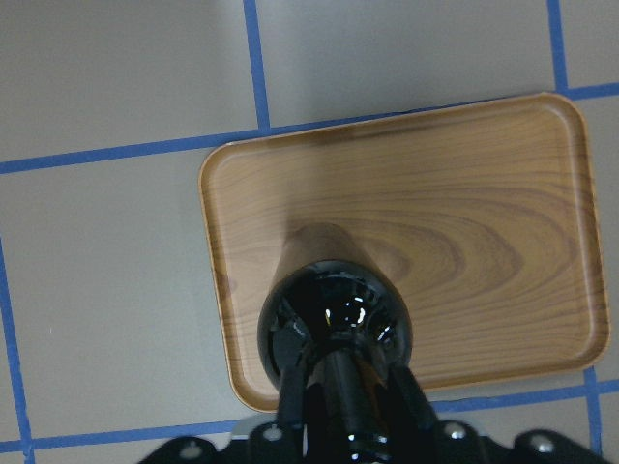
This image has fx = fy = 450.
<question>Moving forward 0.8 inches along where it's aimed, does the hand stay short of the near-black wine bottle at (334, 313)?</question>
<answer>yep</answer>
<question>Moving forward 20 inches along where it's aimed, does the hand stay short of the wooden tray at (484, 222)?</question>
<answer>nope</answer>
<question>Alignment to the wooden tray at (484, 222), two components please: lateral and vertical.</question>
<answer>5.0 inches to the right, 1.7 inches up</answer>
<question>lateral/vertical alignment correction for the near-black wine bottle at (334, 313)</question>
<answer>0.1 inches to the left, 0.8 inches up</answer>
